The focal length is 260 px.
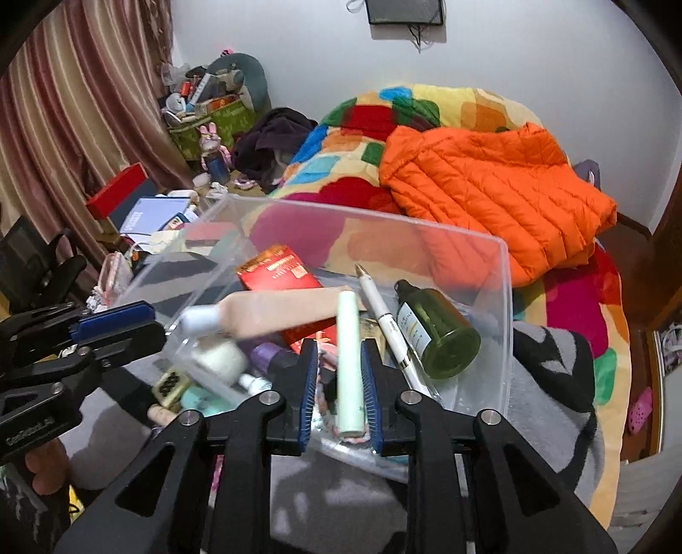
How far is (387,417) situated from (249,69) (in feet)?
6.28

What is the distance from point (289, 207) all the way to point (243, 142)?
2.662 ft

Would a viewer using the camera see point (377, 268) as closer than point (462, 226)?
Yes

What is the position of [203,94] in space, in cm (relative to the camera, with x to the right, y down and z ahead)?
(-86.7, -123.6, 123.7)

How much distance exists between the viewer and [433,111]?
1.938 ft

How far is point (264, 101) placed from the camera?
1397 millimetres

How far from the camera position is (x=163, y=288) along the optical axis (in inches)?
7.58

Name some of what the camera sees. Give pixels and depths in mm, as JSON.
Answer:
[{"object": "red carton", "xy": [279, 273], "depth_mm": 226}, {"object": "dark green bottle", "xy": [439, 333], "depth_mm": 140}, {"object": "white pen", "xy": [384, 320], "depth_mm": 186}, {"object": "pale green stick", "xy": [350, 362], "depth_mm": 153}]

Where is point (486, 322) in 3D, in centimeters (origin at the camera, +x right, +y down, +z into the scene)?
(10.1, 2.7, 15.4)

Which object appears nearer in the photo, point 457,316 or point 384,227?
point 457,316

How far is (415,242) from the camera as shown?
0.19 metres

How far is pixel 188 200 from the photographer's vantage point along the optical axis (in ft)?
2.48

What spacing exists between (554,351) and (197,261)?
13.19 inches

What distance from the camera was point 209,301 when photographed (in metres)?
0.24

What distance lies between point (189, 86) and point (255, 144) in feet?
4.17

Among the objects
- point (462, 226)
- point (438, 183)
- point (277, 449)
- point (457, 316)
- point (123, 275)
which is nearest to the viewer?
point (277, 449)

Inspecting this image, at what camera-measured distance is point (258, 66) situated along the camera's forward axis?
1221 millimetres

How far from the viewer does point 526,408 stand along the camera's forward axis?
0.442ft
